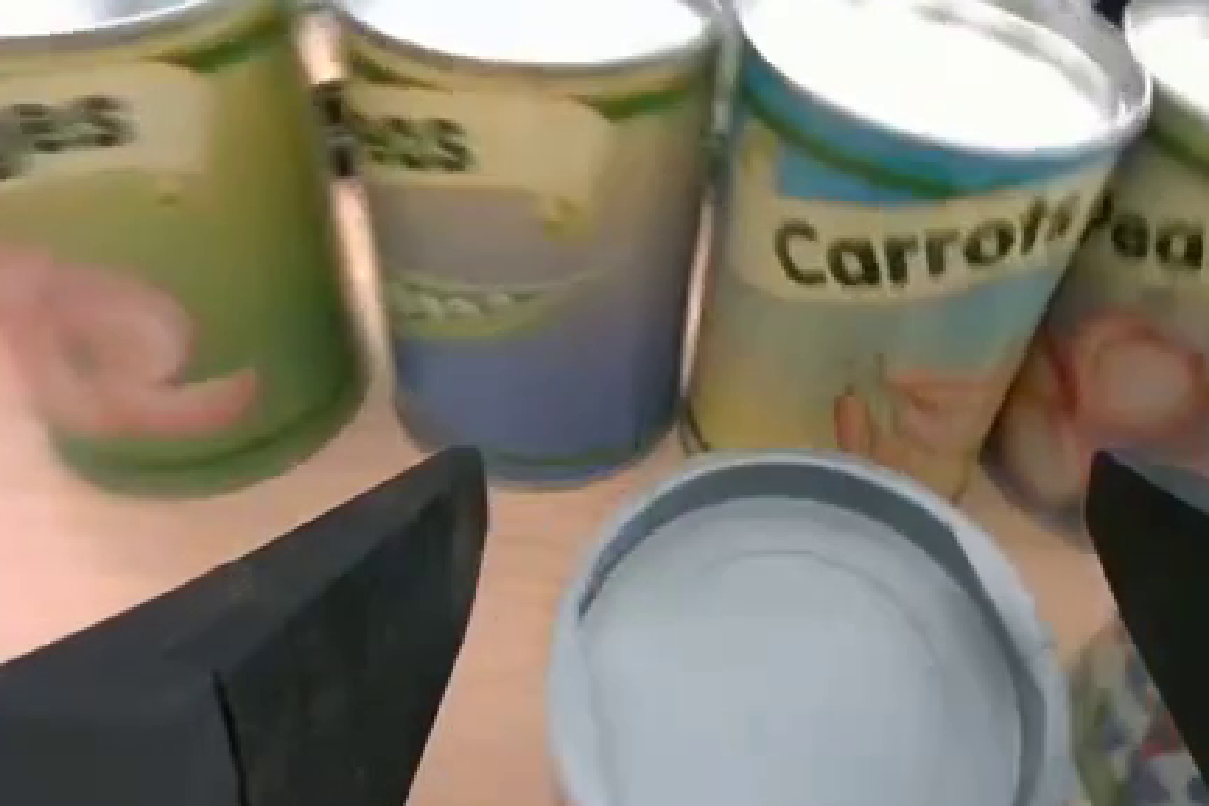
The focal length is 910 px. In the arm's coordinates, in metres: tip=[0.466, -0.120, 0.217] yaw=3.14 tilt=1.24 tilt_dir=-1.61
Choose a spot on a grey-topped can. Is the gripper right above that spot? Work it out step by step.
Grey-topped can: pixel (804, 639)
Where the gripper would land: (781, 576)
Error right in the image ≈ 0.002 m
Error up in the image ≈ -0.009 m
Image right, in the arm's axes = (cos(yaw), sin(yaw)) = (cos(3.14), sin(3.14)) = (-1.000, 0.002)
Image up, in the arm's axes = (-sin(yaw), cos(yaw)) = (-0.002, -1.000)
Move = error right · image right + error up · image up = 0.002 · (-1.000, 0.002) + (-0.009) · (-0.002, -1.000) = (-0.002, 0.009) m
Target = tip + move = (0.466, -0.120) + (-0.002, 0.009) = (0.464, -0.111) m
Length of the move = √((-0.002)² + 0.009²) = 0.009 m
Lined up (within 0.02 m)? 0.009 < 0.02, so yes
